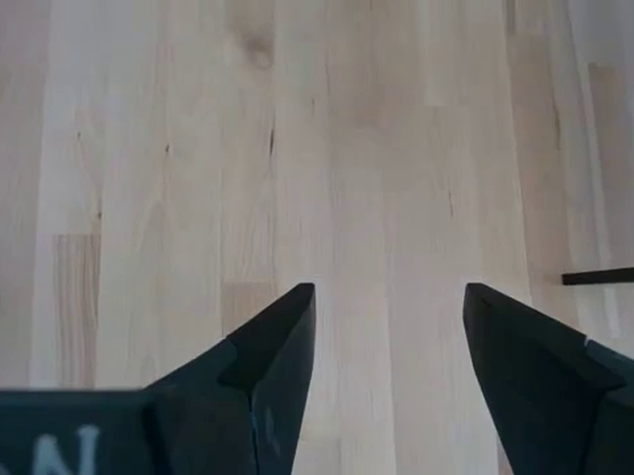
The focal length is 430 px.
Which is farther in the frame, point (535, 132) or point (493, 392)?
point (535, 132)

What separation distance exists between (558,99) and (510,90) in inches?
2.15

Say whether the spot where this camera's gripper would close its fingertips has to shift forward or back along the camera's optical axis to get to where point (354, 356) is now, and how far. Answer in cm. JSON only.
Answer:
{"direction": "forward", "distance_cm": 25.8}

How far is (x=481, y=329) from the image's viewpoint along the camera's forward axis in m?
0.092

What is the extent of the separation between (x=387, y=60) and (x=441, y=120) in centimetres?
7.9

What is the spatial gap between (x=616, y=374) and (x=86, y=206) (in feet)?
1.243

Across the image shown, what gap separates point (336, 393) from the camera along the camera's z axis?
36.1 cm

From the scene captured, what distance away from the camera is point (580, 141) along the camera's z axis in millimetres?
423

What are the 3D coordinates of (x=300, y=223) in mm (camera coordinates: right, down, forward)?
(-14, -12, 376)

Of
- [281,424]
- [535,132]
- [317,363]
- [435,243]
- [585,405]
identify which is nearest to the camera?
[585,405]

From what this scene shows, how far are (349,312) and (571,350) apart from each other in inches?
12.08

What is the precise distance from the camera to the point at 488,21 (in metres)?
0.428

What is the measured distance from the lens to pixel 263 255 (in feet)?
1.210

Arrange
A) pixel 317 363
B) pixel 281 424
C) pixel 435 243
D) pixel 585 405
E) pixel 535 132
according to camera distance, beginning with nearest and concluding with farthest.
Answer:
pixel 585 405, pixel 281 424, pixel 317 363, pixel 435 243, pixel 535 132

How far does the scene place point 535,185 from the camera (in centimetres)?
41.0

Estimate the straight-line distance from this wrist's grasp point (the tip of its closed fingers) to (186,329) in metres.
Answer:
0.280

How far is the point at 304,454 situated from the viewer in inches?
13.85

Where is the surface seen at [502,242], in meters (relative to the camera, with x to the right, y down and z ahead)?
(0.178, 0.004, 0.398)

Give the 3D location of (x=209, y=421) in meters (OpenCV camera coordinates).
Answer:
(-0.013, 0.022, 0.052)

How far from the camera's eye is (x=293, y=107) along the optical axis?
38.9cm

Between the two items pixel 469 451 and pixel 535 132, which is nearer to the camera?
pixel 469 451

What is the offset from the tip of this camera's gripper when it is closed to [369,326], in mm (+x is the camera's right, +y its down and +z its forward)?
(29, 60, 263)

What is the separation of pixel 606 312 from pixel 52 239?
50.4cm

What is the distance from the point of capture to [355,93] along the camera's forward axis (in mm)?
399

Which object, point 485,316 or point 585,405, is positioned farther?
point 485,316

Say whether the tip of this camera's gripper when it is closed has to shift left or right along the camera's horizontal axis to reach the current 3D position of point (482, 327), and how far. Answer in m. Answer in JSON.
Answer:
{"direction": "right", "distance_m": 0.019}

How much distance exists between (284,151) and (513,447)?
33.2 centimetres
